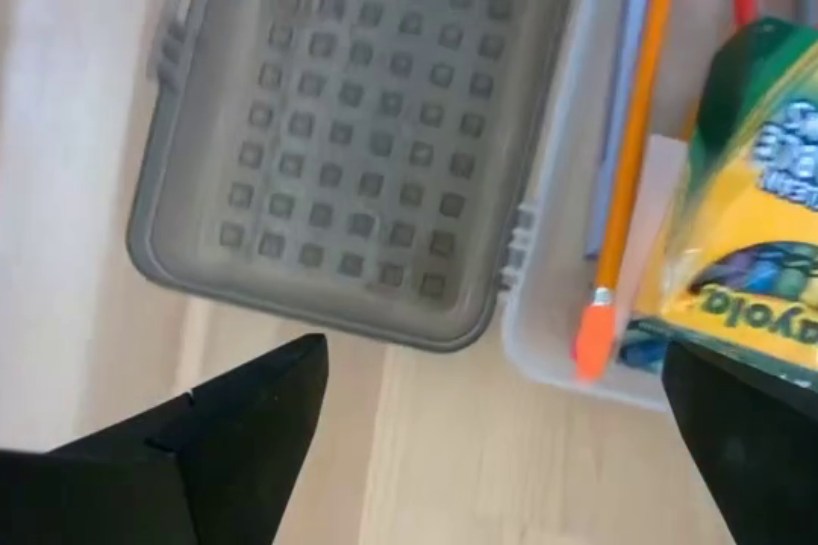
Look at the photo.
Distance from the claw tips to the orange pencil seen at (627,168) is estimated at 107mm.
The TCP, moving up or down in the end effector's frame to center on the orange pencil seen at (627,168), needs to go 32mm up.
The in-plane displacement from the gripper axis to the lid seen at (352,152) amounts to 53mm left and 35mm up.
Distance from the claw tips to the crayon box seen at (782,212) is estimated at 98mm.
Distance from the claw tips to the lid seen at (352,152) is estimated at 134mm.
